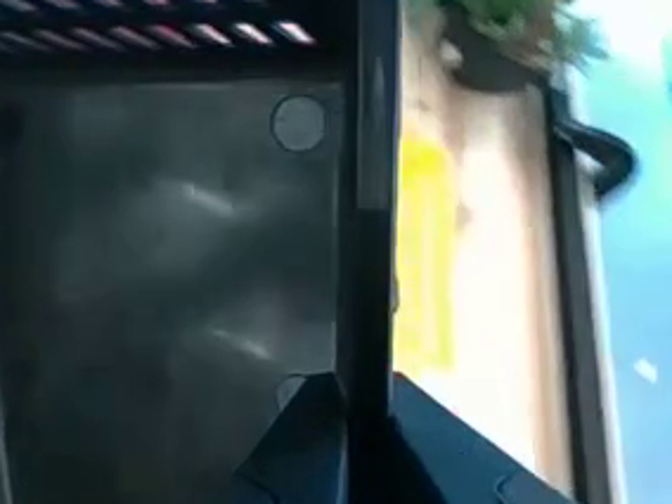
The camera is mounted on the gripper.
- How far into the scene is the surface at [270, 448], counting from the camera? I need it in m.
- 0.079 m
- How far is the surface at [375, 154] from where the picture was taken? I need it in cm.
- 8.7 cm
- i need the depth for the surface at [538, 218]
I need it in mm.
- 605 mm
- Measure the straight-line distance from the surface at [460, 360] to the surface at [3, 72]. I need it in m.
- 0.399 m
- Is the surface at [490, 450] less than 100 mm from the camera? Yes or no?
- Yes
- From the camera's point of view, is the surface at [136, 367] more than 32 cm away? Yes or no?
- No
